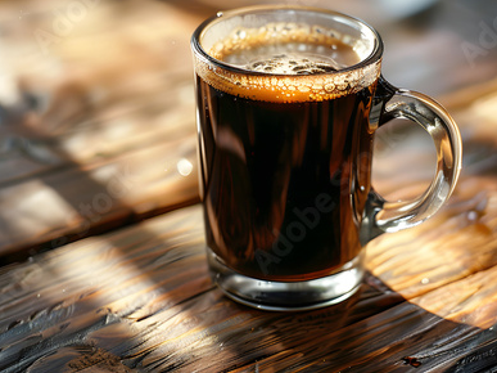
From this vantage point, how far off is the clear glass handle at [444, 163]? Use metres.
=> It's 0.505 metres away.
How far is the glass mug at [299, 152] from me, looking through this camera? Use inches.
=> Looks like 19.2 inches.
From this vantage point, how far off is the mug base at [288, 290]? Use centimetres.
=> Roughly 50.0 centimetres.
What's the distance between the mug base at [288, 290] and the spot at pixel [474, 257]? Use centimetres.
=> Close to 9.1 centimetres.
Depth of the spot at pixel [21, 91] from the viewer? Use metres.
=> The spot at pixel [21, 91] sits about 0.666 metres away.
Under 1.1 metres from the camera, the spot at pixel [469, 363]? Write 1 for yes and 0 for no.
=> 1
